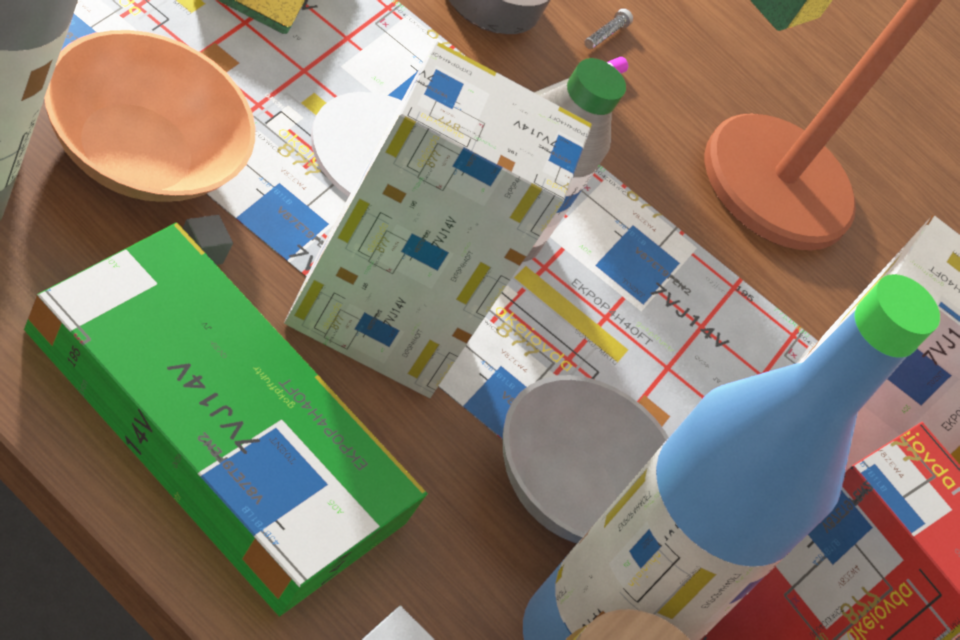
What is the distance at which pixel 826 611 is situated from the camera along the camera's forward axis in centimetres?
96.0

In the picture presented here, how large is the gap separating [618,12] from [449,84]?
0.392 metres

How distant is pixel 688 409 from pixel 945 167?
35.8cm

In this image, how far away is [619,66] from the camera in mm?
1285

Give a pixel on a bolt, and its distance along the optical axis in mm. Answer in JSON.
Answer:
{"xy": [610, 28], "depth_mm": 1307}

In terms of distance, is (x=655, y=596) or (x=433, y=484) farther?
(x=433, y=484)

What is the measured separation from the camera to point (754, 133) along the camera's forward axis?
4.248 ft

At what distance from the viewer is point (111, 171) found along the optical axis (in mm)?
1064

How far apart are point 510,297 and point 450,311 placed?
126 mm

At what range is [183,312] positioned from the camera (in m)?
0.992

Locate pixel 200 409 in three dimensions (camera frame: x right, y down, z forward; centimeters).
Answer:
(-13.7, 4.4, 96.1)

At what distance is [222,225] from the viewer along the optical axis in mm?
1053

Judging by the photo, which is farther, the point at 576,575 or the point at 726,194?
the point at 726,194

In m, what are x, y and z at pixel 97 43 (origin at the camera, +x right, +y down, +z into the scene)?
(-0.211, -0.153, 1.079)

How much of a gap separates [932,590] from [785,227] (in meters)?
0.390

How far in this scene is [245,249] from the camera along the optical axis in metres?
1.076

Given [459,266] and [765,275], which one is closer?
[459,266]

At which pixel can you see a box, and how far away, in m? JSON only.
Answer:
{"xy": [224, 415], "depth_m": 0.964}

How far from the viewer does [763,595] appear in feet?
3.241
